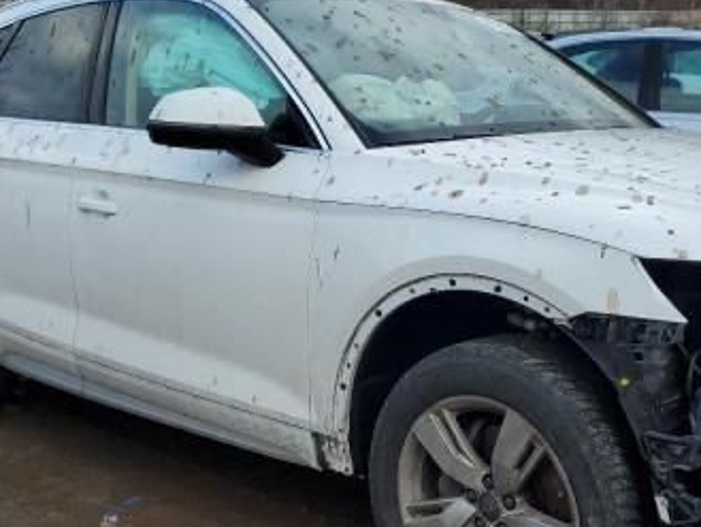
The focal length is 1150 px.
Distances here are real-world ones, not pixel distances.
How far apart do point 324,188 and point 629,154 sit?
2.89ft

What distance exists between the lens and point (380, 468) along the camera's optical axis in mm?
3151

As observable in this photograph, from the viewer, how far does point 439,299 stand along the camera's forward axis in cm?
312

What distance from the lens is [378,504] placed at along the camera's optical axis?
3.20m

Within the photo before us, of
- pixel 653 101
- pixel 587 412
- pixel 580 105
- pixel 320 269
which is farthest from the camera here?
pixel 653 101

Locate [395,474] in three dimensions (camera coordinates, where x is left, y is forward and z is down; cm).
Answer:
(-12, 312, 58)

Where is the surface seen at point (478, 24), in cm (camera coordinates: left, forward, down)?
(-50, 444, -92)

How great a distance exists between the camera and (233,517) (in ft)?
13.4

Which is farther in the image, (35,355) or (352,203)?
(35,355)

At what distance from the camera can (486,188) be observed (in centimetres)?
294

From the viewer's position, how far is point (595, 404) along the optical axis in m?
2.74

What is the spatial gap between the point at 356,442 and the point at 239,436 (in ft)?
1.45

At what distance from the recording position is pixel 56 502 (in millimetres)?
4291

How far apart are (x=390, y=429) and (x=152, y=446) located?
2003mm

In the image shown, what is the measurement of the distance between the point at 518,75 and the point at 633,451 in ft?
5.66

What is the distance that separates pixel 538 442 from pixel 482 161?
2.56 feet

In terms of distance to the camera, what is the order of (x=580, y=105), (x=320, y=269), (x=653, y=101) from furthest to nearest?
(x=653, y=101) → (x=580, y=105) → (x=320, y=269)

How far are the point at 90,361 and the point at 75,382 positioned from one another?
245 mm

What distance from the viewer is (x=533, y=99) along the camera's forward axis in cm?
388

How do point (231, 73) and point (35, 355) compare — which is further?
point (35, 355)

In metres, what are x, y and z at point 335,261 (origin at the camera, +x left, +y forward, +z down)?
(0.04, 3.19, -0.01)

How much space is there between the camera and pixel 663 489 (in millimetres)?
2568
